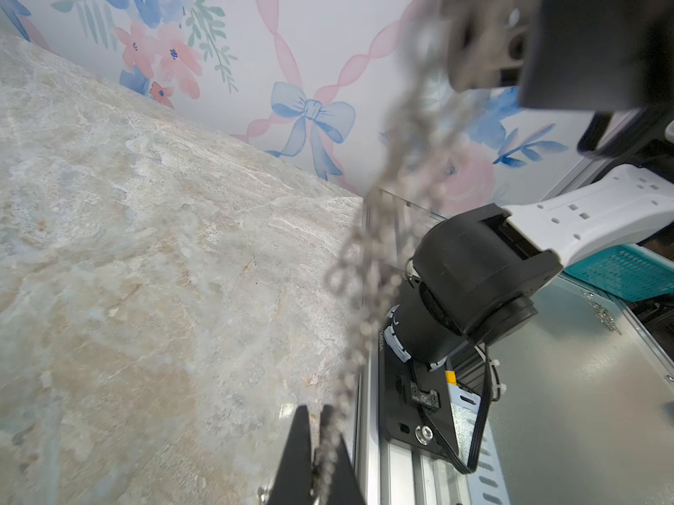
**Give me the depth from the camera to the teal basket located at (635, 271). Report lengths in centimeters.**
About 57.6 centimeters

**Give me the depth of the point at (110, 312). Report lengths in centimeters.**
About 20.3 centimeters

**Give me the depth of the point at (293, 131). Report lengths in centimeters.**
About 48.4 centimeters

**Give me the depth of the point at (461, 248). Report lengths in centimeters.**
About 21.6 centimeters

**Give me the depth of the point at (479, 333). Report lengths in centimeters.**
About 22.0 centimeters

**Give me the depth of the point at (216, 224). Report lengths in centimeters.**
About 30.8 centimeters

